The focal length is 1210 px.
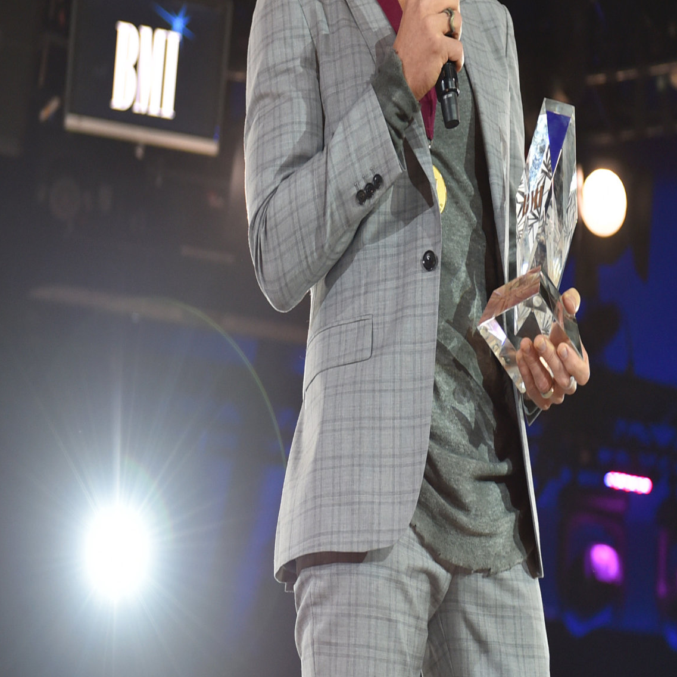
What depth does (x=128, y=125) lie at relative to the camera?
584 cm

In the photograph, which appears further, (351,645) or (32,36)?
(32,36)

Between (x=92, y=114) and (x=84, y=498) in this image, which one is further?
(x=84, y=498)

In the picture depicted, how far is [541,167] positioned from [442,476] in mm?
353

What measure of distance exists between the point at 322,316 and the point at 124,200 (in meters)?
6.31

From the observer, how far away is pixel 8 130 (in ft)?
19.2

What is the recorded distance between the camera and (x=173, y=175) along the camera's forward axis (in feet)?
24.1

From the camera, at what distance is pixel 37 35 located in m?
5.90

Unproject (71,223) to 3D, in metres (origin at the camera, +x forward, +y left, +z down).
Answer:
(7.30, 1.59, -0.69)

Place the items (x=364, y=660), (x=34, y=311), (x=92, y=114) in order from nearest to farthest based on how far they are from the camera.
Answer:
(x=364, y=660) → (x=92, y=114) → (x=34, y=311)

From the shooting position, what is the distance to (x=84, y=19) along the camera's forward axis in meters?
5.86

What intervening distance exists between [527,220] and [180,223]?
6.45 meters

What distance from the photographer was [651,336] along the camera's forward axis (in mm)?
9221

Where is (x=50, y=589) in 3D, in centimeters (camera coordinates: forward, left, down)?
(785, 179, 156)

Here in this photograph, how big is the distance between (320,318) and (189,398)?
7.04m

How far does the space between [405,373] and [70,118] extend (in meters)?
4.83

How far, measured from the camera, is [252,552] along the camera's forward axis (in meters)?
8.27

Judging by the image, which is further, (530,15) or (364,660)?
(530,15)

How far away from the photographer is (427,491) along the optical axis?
132 centimetres

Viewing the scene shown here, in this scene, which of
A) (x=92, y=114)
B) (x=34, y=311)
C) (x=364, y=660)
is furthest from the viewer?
(x=34, y=311)

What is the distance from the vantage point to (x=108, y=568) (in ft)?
26.7

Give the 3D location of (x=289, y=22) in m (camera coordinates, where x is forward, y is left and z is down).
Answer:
(1.45, 0.06, -0.38)

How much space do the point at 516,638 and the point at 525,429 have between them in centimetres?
23
